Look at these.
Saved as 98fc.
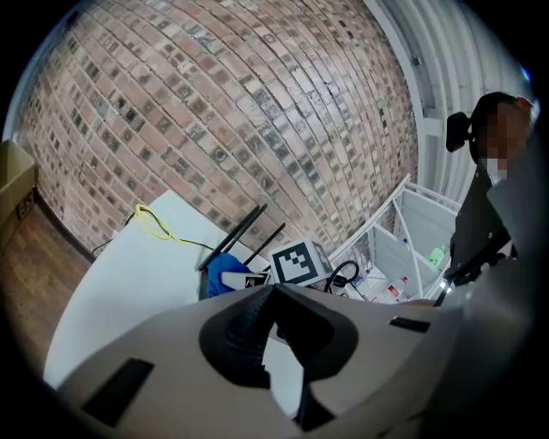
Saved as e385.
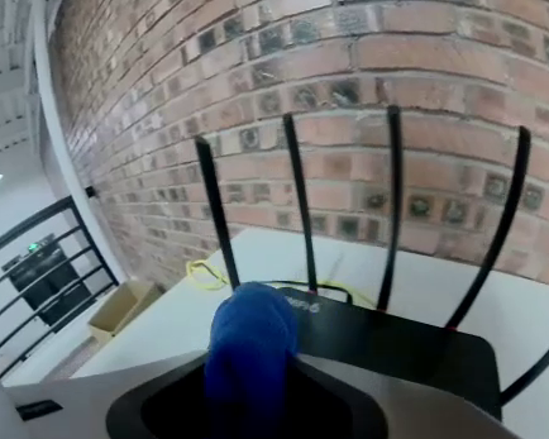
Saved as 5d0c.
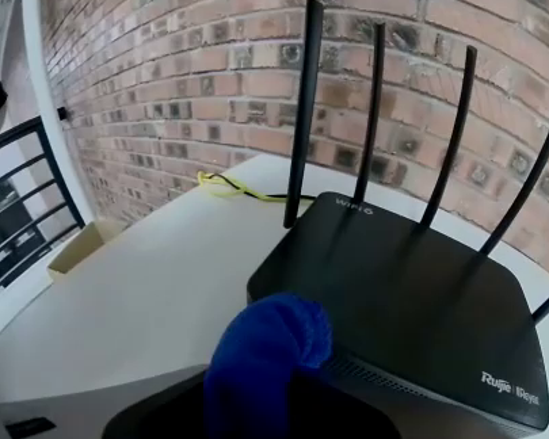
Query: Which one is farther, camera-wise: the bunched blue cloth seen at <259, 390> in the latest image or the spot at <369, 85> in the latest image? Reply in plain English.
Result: I think the spot at <369, 85> in the latest image.
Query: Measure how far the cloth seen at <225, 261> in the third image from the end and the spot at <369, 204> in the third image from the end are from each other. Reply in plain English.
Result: Around 98.6 centimetres, point to point.
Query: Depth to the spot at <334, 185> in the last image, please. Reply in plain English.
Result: Looks like 37.7 centimetres.
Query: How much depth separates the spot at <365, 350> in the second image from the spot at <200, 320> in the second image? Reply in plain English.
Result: It's 9.6 centimetres farther away.
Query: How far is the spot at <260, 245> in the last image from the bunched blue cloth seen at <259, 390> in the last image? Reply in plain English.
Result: Looks like 16.1 centimetres.
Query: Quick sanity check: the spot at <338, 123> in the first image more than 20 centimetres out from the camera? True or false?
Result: true
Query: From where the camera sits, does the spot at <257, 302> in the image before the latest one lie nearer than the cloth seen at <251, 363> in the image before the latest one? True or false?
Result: false
